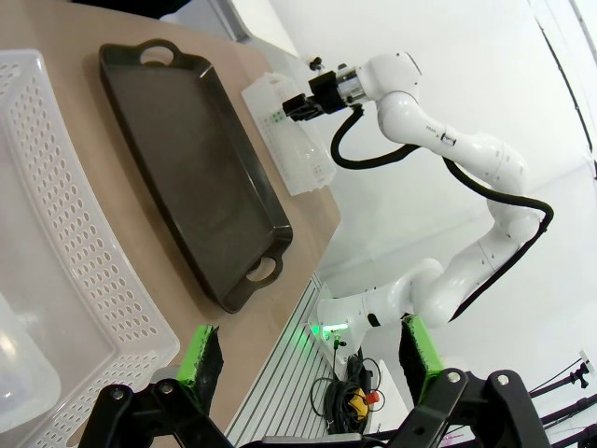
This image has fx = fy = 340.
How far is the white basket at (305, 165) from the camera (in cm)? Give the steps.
Physical size ≈ 27.6 cm
Edges: (262, 77), (316, 188)
Size in pixels = √((316 − 262)² + (188 − 77)²) = 123 px
Distance from the camera = focal length × physical size / size in pixels = 340 × 27.6 / 123 = 76.3 cm
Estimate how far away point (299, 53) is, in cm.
147.1
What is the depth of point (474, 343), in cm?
166.9
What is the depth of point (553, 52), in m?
1.12
